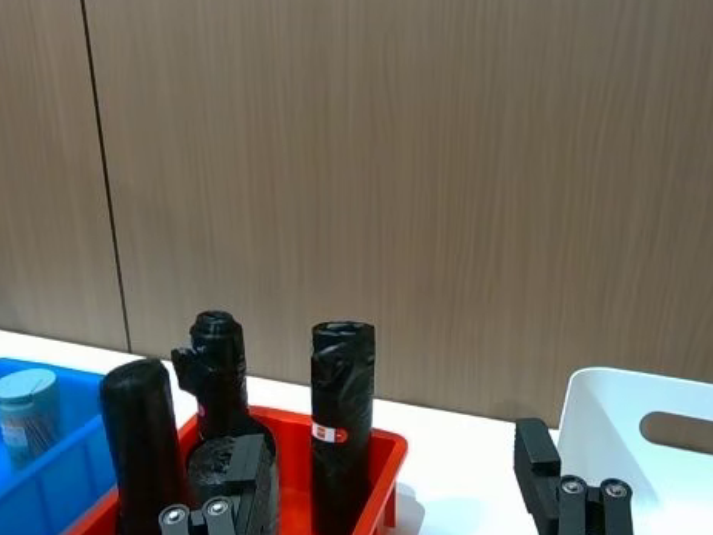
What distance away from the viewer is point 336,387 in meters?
0.425

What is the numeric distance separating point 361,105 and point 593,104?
20.7 centimetres

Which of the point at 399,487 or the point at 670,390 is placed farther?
the point at 399,487

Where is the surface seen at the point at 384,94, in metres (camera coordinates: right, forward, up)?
(0.026, 0.556, 0.159)

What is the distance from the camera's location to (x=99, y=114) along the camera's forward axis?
664mm

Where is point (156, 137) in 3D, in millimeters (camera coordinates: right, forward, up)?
(-213, 651, 139)

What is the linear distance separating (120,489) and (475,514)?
0.274 metres

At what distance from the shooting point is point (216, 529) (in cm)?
13.2

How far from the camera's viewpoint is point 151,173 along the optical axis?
0.667 metres

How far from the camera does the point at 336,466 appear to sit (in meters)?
0.437

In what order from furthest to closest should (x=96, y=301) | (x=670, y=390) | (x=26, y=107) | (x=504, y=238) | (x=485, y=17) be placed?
(x=96, y=301)
(x=26, y=107)
(x=504, y=238)
(x=485, y=17)
(x=670, y=390)

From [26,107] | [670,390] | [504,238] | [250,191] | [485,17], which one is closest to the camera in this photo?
[670,390]

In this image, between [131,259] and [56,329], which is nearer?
[131,259]

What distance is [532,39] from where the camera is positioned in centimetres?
49.8

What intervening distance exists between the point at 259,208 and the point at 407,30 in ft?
0.768

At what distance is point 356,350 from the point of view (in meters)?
0.424

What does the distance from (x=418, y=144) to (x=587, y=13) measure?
0.585 ft

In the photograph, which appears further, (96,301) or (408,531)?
(96,301)

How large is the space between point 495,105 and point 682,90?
5.91 inches

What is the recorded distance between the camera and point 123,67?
636 mm

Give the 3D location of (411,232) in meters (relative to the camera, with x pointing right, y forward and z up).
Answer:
(0.054, 0.589, 0.035)

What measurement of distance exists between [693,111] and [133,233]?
1.901 ft

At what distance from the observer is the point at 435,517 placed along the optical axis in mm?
490
